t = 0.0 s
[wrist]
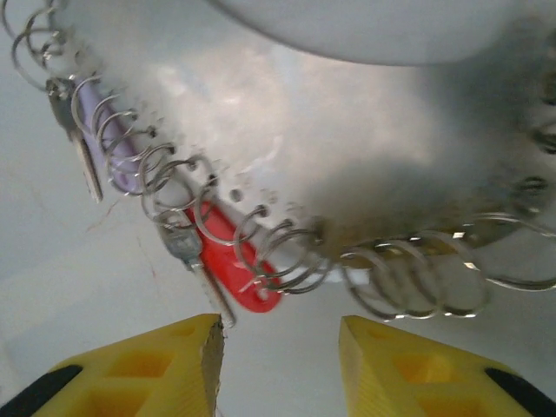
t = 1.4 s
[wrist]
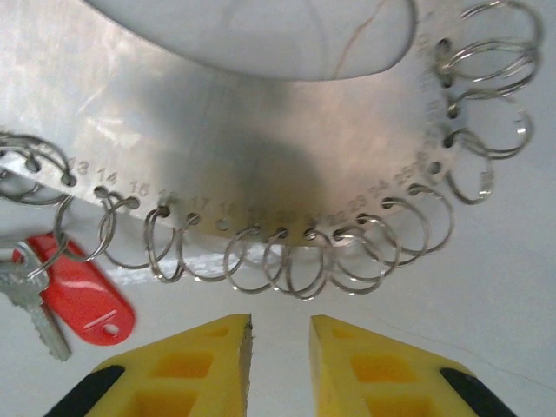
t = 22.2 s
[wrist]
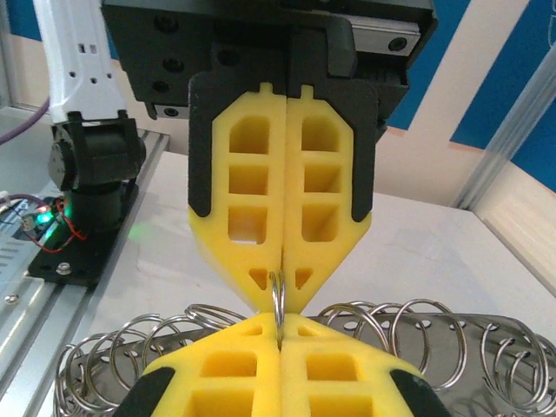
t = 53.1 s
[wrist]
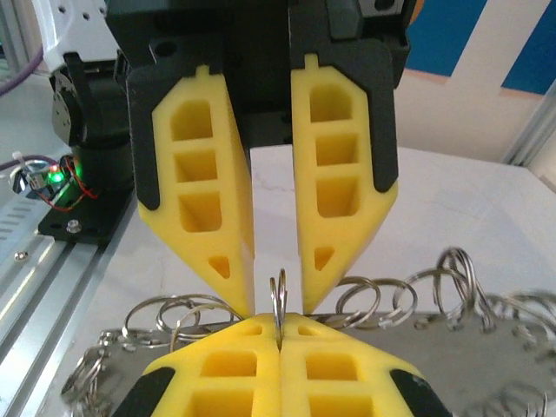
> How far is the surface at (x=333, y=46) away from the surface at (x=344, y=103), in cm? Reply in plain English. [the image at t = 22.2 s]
Looks like 1.7 cm.
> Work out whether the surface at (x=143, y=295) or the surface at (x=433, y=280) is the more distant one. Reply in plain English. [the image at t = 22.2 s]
The surface at (x=433, y=280) is the farther one.
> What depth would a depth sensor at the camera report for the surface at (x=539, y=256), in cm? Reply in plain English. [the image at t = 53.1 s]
The camera is 46.5 cm from the surface at (x=539, y=256).
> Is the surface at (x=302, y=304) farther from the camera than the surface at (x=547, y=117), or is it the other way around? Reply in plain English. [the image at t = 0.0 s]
It would be the surface at (x=302, y=304).
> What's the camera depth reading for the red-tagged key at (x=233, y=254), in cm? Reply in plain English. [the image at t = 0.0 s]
Its depth is about 12.1 cm.
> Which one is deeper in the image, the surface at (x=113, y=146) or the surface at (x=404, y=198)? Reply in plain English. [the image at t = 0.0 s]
The surface at (x=113, y=146) is deeper.
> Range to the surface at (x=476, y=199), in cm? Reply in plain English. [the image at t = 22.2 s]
83.4 cm, roughly.
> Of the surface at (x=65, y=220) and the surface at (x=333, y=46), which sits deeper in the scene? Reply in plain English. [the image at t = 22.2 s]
I think the surface at (x=65, y=220).
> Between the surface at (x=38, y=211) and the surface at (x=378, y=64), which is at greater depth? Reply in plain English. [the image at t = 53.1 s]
Probably the surface at (x=38, y=211).
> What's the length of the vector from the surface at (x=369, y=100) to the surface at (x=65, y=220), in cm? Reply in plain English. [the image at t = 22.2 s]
Straight line: 41.0 cm.
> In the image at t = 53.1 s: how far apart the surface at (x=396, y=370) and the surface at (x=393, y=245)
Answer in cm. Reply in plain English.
Roughly 38.7 cm.
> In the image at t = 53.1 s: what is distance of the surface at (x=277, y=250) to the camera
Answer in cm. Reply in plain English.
Maybe 38.5 cm.
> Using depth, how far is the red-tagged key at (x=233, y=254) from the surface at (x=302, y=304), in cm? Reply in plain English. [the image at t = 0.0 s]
~3.0 cm
